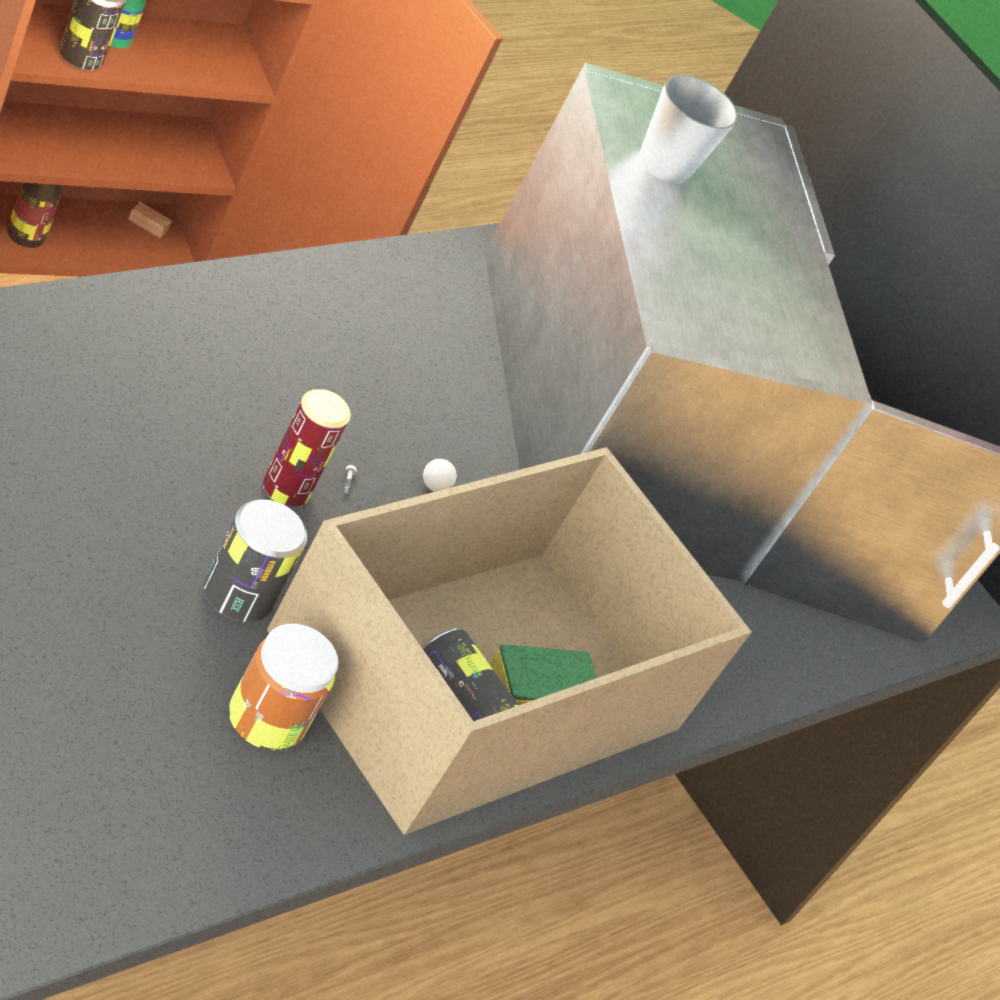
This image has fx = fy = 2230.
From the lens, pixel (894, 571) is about 255 centimeters away.
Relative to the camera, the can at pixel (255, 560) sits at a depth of 216 centimeters.
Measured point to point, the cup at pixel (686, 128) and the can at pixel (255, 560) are 70 centimeters apart.
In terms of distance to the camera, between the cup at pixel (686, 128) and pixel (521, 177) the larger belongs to pixel (521, 177).
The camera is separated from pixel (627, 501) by 235 centimeters.
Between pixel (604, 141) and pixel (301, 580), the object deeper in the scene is pixel (604, 141).
